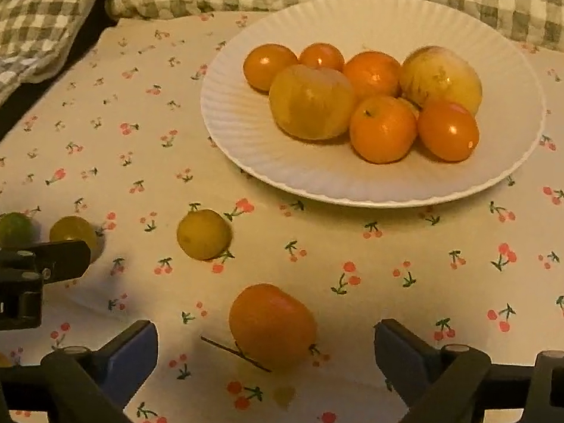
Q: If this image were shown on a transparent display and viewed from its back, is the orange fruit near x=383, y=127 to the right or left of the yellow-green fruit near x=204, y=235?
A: left
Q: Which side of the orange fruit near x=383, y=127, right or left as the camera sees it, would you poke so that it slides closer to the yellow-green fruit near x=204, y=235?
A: right
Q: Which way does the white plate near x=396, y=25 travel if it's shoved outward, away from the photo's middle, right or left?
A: right
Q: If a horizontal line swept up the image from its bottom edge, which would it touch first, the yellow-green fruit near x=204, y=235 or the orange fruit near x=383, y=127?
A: the yellow-green fruit
